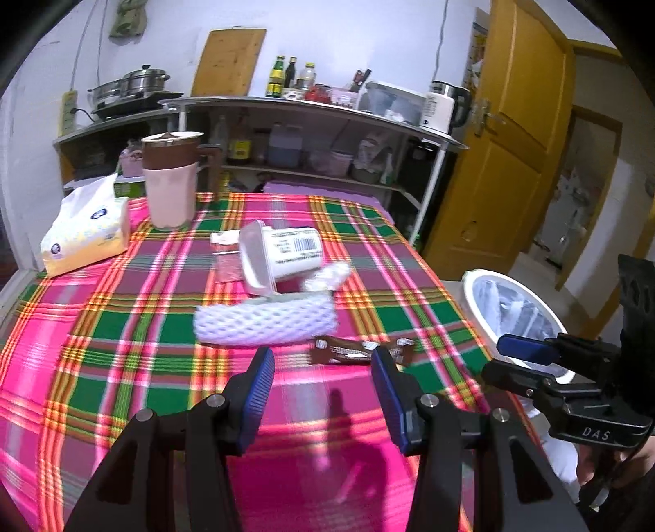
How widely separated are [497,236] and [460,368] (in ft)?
4.430

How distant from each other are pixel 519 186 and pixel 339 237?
4.271 ft

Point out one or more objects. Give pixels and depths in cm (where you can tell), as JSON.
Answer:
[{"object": "clear bag liner", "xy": [511, 310]}, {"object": "tissue pack", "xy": [88, 235]}, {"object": "barcode label", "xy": [283, 253], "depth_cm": 20.2}, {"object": "brown snack wrapper", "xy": [360, 350], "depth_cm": 19.5}, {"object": "kettle", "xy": [446, 107], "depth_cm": 68.8}, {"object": "white foam net sleeve", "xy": [265, 321]}]

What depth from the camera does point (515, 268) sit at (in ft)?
5.761

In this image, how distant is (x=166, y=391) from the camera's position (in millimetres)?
146

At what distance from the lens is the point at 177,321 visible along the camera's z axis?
0.646ft

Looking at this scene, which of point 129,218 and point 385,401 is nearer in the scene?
point 385,401

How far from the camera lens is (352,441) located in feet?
0.486

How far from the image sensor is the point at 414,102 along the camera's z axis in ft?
2.824

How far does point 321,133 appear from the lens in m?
1.131

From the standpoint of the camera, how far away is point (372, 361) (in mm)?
114

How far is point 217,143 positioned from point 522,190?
5.268 ft

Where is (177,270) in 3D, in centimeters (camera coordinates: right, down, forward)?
(-16.5, -1.7, 24.7)

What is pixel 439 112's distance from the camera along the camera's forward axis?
71.1 centimetres

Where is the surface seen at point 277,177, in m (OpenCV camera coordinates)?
(-0.233, -0.536, 1.145)

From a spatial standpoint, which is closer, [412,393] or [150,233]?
[412,393]

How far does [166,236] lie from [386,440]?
0.348 meters

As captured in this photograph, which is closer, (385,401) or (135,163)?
(385,401)
